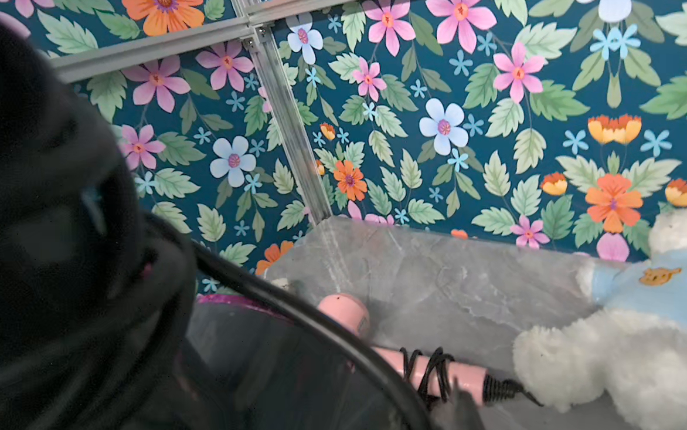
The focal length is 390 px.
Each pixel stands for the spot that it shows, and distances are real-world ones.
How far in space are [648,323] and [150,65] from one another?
0.75 meters

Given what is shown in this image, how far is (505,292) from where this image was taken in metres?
0.52

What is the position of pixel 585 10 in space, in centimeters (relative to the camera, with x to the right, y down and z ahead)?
(27.1, -21.3, 39.0)

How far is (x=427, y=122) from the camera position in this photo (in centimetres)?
61.9

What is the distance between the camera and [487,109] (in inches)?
21.10

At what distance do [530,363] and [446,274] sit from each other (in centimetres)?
25.3

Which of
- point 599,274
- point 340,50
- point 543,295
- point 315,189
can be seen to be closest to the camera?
point 599,274

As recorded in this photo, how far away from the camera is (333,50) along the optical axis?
0.68m

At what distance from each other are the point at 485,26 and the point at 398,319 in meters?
0.39

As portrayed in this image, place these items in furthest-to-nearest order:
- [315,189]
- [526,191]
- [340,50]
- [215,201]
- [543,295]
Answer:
[315,189]
[215,201]
[340,50]
[526,191]
[543,295]

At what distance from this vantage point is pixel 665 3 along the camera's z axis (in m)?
0.34

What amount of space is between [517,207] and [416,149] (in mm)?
190

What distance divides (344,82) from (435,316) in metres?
0.41

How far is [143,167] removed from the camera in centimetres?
70.5

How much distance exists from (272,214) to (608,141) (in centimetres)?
64.3

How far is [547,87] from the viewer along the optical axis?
462 millimetres

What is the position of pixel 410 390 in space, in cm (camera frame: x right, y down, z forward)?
(1.5, 3.4, 8.3)

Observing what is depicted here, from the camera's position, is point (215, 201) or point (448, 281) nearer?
point (448, 281)

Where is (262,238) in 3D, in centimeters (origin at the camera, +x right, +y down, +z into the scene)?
(-15.5, 4.2, 86.1)

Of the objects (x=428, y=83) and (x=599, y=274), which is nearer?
(x=599, y=274)

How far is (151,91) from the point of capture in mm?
693

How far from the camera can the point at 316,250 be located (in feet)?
2.56

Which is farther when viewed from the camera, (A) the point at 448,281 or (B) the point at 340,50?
(B) the point at 340,50
